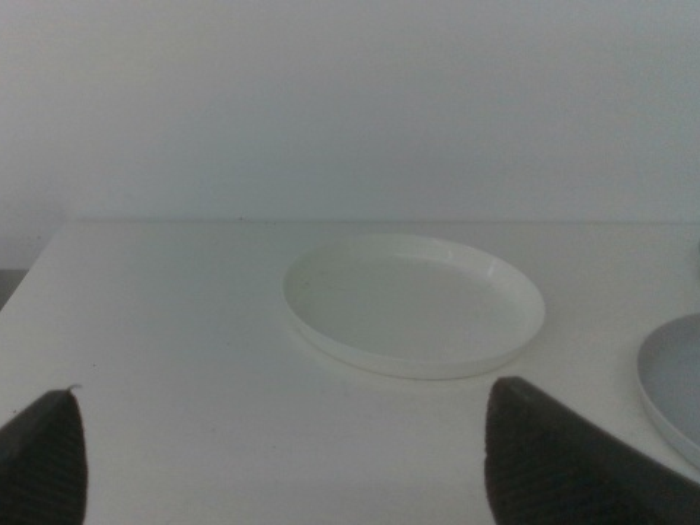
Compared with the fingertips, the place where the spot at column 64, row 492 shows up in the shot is lower.
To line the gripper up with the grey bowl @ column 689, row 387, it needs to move 10.0 inches to the right.
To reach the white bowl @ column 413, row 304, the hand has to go right.
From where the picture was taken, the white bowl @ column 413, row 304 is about 19.3 inches away.
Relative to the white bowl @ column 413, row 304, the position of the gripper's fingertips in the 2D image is lower.
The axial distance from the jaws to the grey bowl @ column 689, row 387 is 9.5 inches.
